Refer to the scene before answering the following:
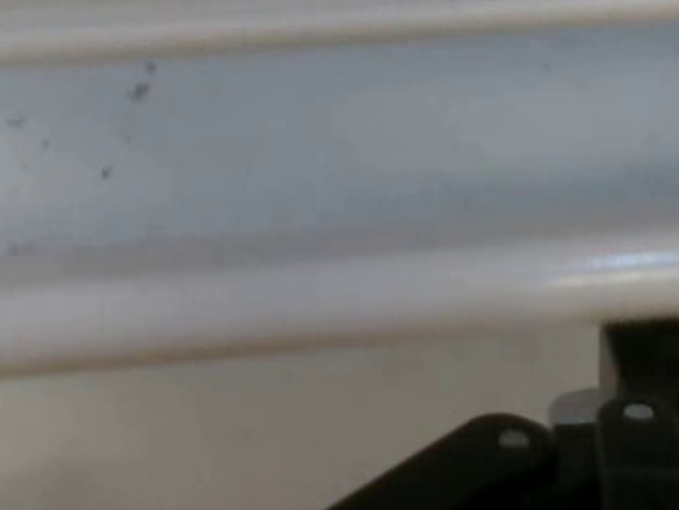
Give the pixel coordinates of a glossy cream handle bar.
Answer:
(401, 289)

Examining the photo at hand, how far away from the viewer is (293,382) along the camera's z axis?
12.42 inches

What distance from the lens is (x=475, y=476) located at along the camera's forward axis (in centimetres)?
12.5

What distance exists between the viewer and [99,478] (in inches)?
12.19

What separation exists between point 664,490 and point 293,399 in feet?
0.677

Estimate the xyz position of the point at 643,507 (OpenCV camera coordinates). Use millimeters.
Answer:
(29, 24, 110)

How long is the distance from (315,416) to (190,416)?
0.109ft

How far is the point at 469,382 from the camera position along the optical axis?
1.019 ft

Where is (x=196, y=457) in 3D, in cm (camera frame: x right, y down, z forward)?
(-3.7, 5.3, 31.0)

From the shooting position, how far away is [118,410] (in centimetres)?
31.7

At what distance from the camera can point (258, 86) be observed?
0.362 meters

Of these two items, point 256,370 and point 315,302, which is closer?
point 315,302

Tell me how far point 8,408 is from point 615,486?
237 millimetres

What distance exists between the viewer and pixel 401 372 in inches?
12.35

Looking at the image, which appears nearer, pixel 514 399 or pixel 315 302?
pixel 315 302

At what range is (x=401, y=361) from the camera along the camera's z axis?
31.5cm

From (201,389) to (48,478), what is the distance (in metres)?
0.044
